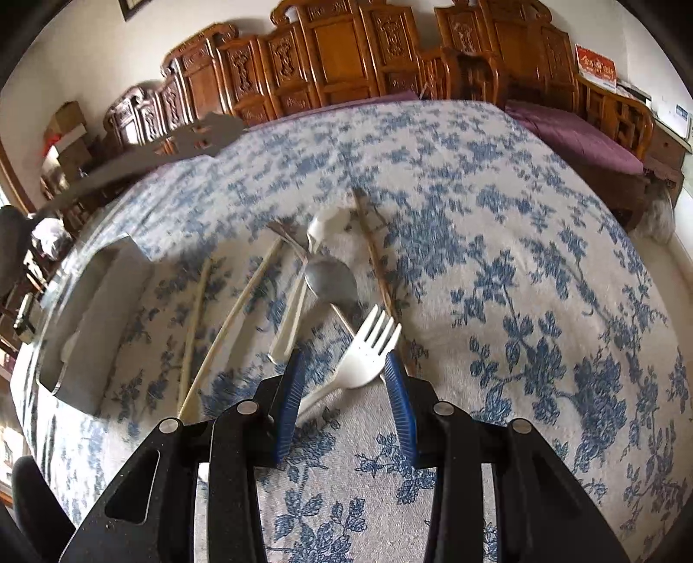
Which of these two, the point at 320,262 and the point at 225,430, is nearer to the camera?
the point at 225,430

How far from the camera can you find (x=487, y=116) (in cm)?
36.1

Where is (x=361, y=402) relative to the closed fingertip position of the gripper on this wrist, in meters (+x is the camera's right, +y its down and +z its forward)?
(0.008, 0.023, 0.005)

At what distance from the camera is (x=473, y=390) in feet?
0.41

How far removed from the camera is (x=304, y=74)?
0.88 m

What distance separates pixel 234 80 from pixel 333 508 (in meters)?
1.49

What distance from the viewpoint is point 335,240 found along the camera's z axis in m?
0.22

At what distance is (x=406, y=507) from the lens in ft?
0.31

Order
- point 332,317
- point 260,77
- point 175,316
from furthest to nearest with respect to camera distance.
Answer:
point 260,77, point 175,316, point 332,317

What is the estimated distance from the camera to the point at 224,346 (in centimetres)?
17.6

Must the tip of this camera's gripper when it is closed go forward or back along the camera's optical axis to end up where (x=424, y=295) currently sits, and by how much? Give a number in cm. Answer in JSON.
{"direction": "forward", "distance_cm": 3.8}

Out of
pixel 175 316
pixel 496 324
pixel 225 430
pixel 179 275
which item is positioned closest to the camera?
pixel 225 430

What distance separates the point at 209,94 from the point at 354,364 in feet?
4.92

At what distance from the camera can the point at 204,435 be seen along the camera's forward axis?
2.67 inches

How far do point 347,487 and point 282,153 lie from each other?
43.4 cm

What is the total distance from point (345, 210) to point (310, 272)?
0.07m

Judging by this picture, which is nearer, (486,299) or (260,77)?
(486,299)

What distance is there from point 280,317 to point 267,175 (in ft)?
0.81

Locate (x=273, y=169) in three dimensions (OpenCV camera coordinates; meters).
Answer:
(-0.102, -0.176, 0.344)

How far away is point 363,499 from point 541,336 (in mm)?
137

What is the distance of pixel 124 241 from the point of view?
9.52 inches

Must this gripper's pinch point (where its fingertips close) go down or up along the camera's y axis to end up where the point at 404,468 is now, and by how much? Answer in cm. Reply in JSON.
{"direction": "down", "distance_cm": 5.0}

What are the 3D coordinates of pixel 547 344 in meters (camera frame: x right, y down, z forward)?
(0.122, 0.032, 0.125)

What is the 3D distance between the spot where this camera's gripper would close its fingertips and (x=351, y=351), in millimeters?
19

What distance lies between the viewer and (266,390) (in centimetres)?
8.9

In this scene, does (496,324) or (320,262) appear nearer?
(496,324)

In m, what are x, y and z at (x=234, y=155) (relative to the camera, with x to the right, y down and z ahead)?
(-0.223, -0.275, 0.452)
